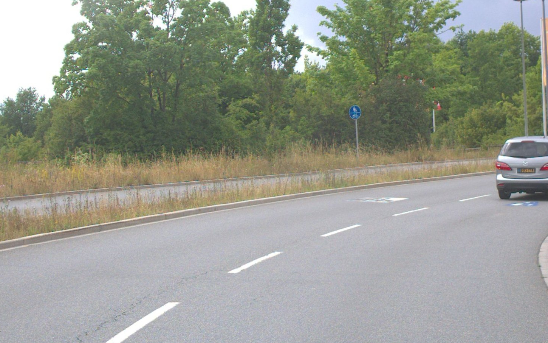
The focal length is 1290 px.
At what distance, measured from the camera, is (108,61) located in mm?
49965

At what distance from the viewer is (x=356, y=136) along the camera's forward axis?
194 ft

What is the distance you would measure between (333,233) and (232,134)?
33.0m

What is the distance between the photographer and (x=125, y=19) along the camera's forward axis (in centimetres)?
5046

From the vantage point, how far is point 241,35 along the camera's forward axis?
5295 cm

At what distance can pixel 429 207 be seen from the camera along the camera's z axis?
2938 centimetres

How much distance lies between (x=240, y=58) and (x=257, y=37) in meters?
6.64

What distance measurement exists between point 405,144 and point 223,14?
13.5m

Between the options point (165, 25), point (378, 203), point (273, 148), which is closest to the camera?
point (378, 203)

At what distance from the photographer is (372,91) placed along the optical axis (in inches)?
2155

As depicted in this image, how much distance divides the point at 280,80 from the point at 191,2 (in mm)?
6333

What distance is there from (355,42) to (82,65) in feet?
53.3

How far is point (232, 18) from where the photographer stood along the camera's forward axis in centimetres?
5193

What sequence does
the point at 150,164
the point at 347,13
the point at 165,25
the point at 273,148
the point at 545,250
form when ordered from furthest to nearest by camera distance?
1. the point at 347,13
2. the point at 273,148
3. the point at 165,25
4. the point at 150,164
5. the point at 545,250

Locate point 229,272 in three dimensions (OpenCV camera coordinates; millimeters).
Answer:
(-534, 1210, 15649)

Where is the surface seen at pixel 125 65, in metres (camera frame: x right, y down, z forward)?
(-5.81, -4.11, 50.59)

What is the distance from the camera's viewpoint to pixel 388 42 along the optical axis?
6560cm

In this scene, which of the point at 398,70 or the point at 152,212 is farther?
the point at 398,70

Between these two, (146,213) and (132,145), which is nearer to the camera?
(146,213)

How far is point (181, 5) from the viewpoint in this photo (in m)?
51.9

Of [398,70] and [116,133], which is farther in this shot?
[398,70]

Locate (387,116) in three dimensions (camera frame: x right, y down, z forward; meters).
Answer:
(5.45, -2.62, 61.77)

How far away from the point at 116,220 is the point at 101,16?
1286 inches
